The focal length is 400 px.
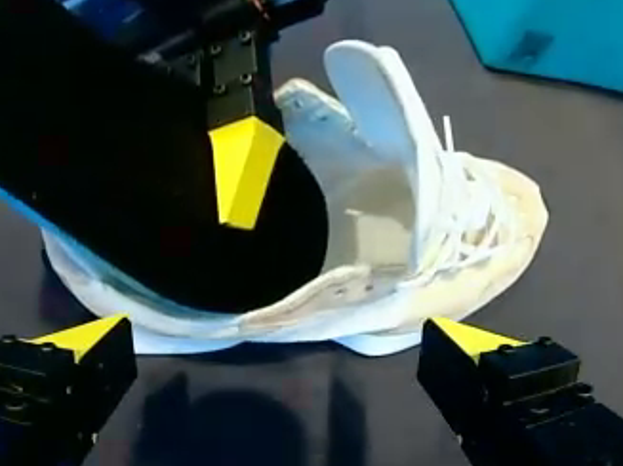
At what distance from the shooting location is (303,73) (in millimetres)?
311

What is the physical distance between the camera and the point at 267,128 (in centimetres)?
14.2

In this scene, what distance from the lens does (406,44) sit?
0.344 m

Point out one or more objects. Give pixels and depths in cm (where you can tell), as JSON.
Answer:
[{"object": "shoe", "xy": [425, 212]}, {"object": "insole", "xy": [4, 90], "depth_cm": 7.2}]

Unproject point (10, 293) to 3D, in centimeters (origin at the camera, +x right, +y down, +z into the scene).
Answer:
(-19.7, 4.9, 21.1)

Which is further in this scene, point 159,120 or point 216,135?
point 216,135

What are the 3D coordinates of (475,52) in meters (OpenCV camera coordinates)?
(0.172, -0.178, 0.357)

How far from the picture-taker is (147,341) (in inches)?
8.08

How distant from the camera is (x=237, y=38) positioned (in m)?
0.149

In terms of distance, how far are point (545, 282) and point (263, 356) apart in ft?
0.703

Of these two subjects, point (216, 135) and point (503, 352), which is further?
point (216, 135)

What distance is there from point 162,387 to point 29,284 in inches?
4.41

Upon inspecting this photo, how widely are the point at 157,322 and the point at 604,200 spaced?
38.6cm

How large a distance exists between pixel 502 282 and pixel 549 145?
0.188m

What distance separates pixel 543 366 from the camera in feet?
0.244

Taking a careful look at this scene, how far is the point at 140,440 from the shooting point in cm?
19.7

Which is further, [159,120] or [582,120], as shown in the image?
[582,120]

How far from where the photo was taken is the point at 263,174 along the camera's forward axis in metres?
0.147
